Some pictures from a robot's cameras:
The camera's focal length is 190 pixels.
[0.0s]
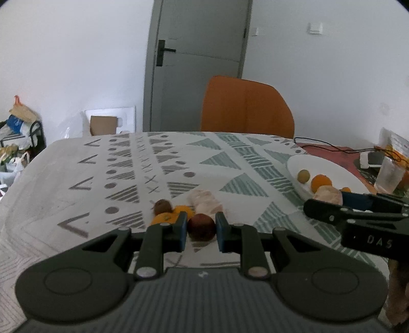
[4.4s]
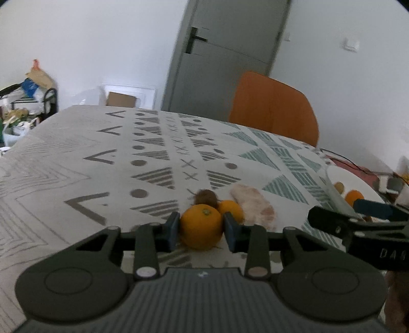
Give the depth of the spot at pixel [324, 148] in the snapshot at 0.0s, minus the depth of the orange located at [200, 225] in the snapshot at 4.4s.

45.4 centimeters

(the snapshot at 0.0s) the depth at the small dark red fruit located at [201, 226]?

12.8 centimeters

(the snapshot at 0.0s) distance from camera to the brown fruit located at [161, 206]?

22.4 centimeters

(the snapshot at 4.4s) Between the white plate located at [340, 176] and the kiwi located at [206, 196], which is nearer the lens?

The kiwi

